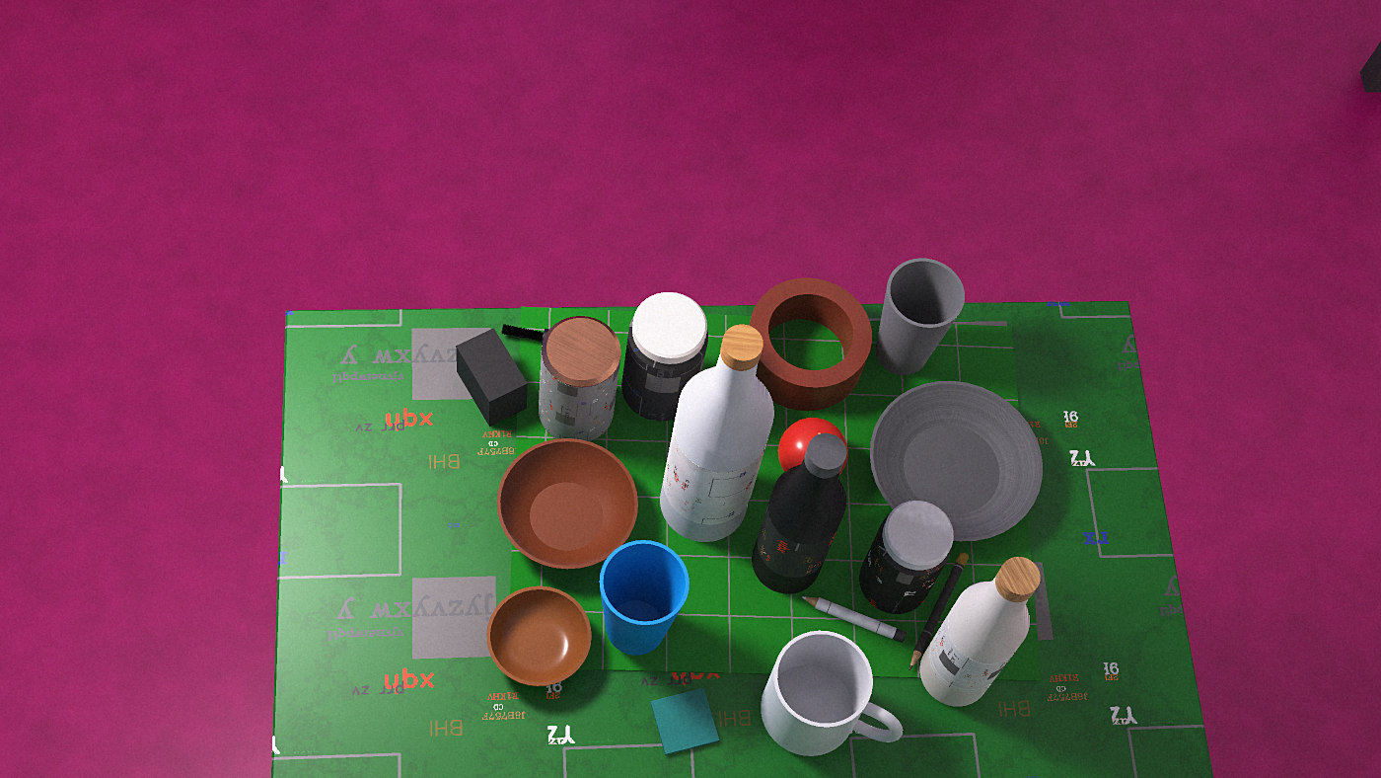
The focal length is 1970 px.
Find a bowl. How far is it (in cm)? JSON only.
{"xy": [539, 636], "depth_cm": 164.4}
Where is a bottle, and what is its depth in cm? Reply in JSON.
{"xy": [980, 635], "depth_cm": 152.0}
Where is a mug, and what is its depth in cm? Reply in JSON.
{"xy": [822, 694], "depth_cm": 164.4}
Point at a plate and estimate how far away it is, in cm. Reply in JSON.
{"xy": [958, 456], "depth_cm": 175.2}
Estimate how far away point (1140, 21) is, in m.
3.119
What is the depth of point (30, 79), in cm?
288.7
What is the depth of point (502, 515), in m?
1.657
